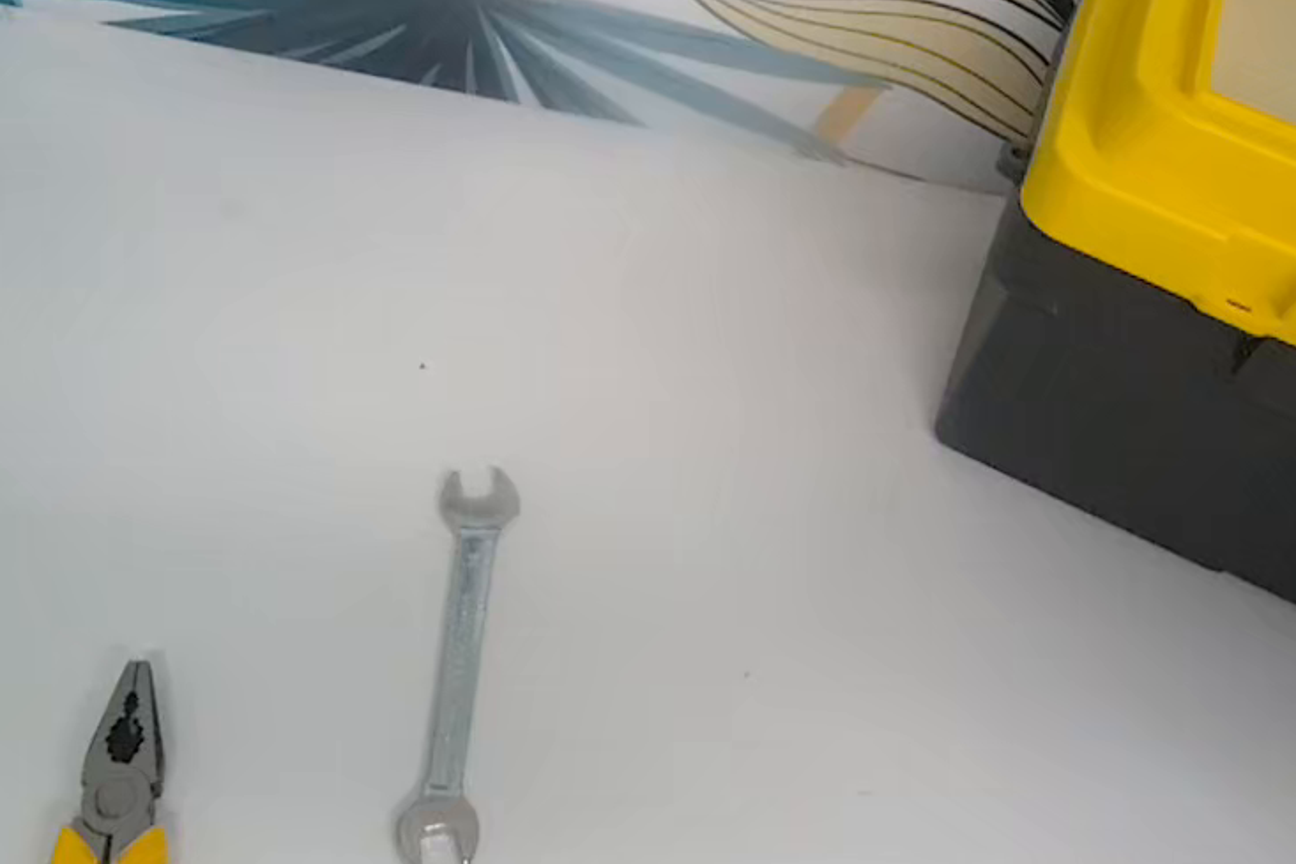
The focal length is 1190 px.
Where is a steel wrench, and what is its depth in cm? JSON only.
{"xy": [472, 515], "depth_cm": 46.1}
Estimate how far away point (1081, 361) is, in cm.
45.0
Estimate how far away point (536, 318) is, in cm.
53.3
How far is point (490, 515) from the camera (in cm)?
46.3
